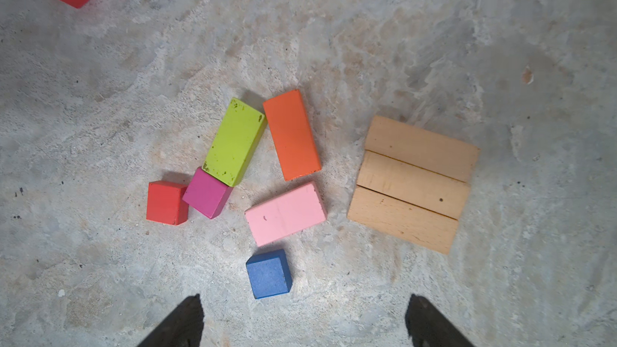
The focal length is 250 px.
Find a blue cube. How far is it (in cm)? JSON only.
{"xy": [267, 267], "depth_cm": 20.1}
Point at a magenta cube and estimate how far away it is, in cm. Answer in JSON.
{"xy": [207, 194], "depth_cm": 20.4}
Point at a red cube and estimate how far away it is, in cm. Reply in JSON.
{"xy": [167, 209], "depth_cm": 21.1}
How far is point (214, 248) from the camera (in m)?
0.22
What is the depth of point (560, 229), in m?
0.18
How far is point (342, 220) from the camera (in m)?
0.20
